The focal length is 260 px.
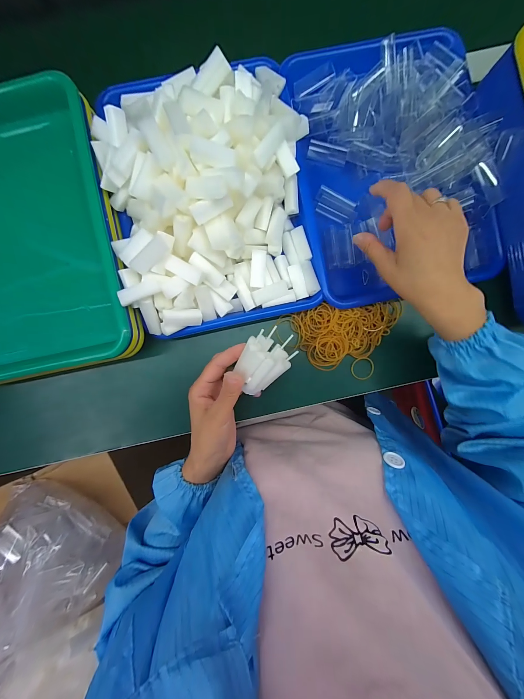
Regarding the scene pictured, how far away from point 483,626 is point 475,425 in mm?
201

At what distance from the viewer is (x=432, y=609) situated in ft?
0.53

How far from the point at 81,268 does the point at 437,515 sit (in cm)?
60.3

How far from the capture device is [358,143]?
33.4 cm

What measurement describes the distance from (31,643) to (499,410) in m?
0.75

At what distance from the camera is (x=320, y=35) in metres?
0.90

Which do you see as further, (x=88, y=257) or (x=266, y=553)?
(x=88, y=257)

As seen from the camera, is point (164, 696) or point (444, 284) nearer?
point (164, 696)

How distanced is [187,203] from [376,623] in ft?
1.23

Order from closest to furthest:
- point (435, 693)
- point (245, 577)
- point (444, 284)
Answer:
point (435, 693) → point (245, 577) → point (444, 284)

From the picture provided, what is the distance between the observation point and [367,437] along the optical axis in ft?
0.98

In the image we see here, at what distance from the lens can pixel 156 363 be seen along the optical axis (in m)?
0.36

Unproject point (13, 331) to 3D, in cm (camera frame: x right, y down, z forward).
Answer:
(-34.7, -2.6, 36.2)

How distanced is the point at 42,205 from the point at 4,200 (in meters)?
0.05

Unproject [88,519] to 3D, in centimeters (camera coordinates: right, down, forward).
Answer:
(-34.4, 33.6, 51.3)

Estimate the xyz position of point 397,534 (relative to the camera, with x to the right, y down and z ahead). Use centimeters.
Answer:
(10.9, 14.8, 20.4)

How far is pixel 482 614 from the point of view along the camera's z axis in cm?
14.9

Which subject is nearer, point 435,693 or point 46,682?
point 435,693

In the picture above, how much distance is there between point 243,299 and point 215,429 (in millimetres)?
163

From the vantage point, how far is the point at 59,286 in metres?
0.43

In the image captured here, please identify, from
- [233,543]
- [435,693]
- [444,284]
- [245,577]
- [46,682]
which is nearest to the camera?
[435,693]

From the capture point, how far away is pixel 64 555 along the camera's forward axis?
0.46 m

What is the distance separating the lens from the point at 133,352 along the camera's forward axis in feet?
1.08
